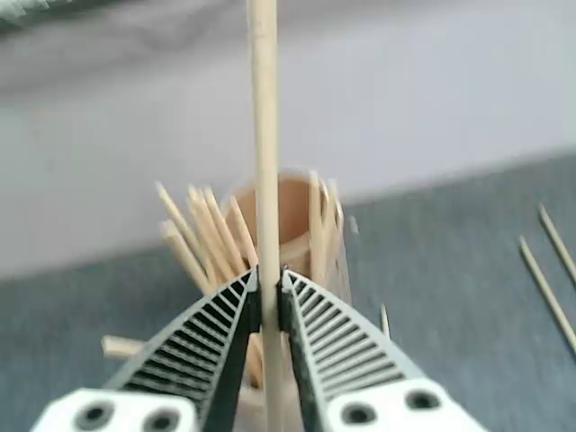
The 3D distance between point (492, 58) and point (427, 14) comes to ten centimetres.
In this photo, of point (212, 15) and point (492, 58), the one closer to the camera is point (212, 15).
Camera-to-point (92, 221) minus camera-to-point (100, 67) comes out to twelve centimetres.
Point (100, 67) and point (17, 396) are thirty-seven centimetres apart.
